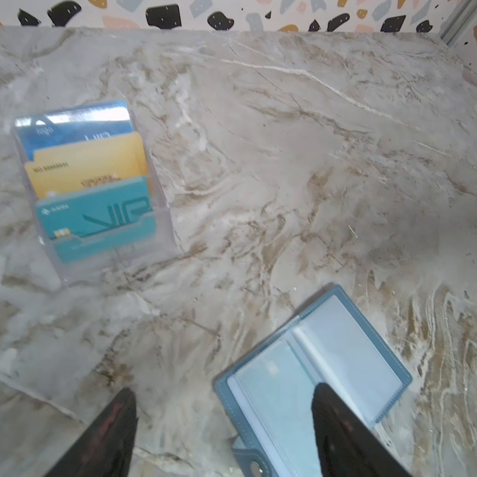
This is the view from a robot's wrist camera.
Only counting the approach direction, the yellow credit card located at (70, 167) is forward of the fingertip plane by 164 mm.
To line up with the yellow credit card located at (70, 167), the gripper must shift left.
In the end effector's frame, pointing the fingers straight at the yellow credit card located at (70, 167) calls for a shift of 127 mm to the left and 43 mm up.
